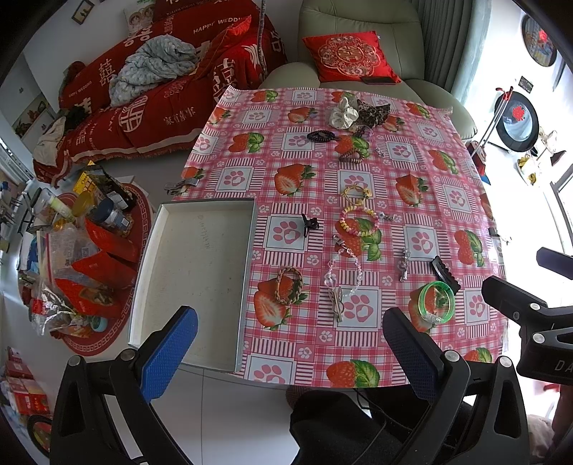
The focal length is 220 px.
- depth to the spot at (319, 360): 29.8 cm
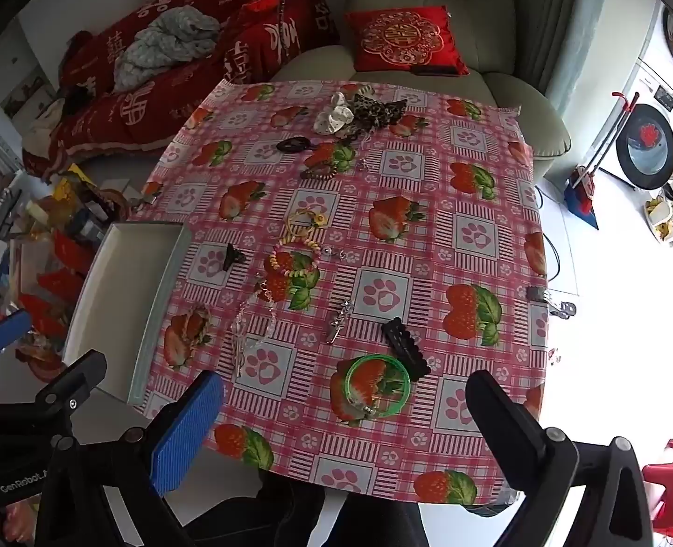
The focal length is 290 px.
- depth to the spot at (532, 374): 30.0 cm
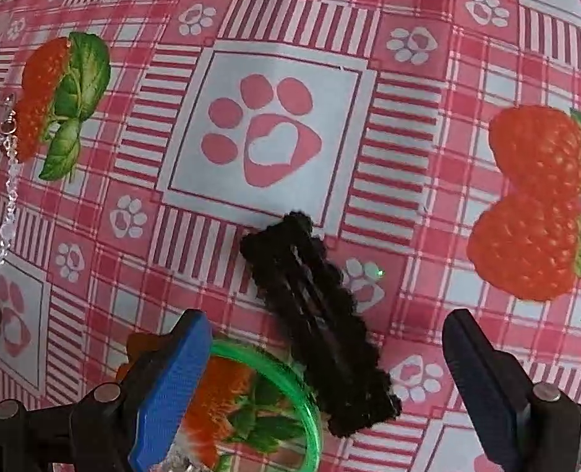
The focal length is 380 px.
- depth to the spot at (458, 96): 12.5 cm
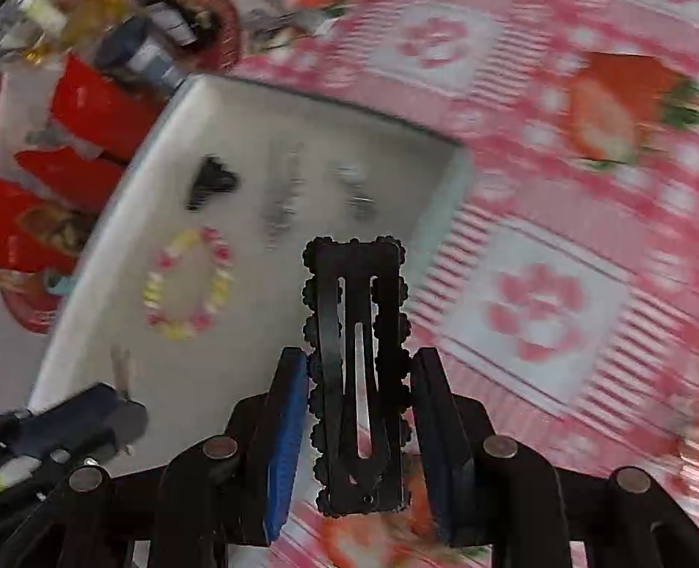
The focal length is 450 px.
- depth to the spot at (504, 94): 22.5 cm
